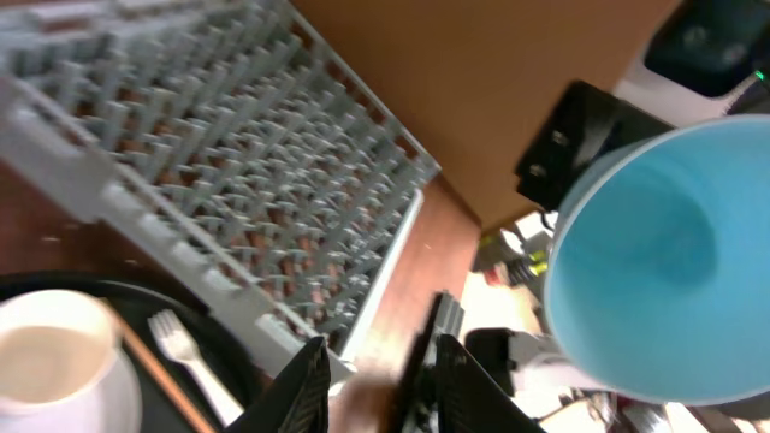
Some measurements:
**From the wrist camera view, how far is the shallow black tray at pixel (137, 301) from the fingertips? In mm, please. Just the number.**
382

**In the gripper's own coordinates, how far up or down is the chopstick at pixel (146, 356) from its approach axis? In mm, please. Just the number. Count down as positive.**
207

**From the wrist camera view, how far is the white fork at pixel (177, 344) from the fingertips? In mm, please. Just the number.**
371

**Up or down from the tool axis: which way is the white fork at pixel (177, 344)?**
down

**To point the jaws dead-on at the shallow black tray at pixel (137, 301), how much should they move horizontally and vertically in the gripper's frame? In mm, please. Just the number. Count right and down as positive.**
-246, 172

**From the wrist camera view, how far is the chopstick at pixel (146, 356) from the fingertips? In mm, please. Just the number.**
365

